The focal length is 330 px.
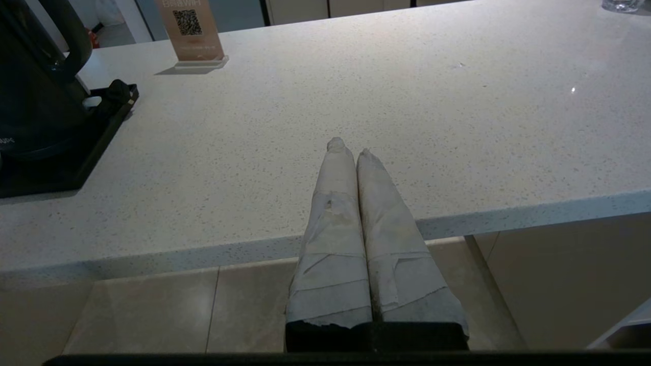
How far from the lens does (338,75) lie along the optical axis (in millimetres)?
512

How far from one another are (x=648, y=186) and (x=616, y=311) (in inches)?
16.37

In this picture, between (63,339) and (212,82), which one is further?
(63,339)

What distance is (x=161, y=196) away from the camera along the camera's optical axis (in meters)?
0.346

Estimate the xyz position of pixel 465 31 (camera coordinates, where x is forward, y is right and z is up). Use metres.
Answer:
(0.591, 0.254, 0.275)

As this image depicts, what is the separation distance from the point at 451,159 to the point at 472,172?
0.091 feet

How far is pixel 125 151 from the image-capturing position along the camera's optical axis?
40.5 centimetres

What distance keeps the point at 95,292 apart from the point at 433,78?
143.3cm

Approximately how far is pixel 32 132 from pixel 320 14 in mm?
1646

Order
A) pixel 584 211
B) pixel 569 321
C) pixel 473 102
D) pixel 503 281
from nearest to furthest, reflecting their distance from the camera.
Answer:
pixel 584 211
pixel 473 102
pixel 569 321
pixel 503 281

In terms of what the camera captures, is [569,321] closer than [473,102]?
No

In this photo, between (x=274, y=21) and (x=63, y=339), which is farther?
(x=274, y=21)

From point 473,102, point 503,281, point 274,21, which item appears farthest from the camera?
point 274,21

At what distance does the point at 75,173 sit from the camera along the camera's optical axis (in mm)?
373

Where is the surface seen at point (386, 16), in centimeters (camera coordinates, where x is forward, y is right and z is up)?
(67.7, 12.5, 34.6)

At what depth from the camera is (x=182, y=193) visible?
1.143ft

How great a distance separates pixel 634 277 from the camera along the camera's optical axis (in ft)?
1.773

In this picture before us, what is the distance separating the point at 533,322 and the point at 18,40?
3.916 ft

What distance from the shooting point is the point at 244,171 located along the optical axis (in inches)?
14.44

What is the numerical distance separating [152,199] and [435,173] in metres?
0.299

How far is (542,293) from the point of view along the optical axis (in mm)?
819

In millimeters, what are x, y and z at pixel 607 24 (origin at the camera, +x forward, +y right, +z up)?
(556, 484, 272)

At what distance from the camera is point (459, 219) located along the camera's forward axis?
30.4cm
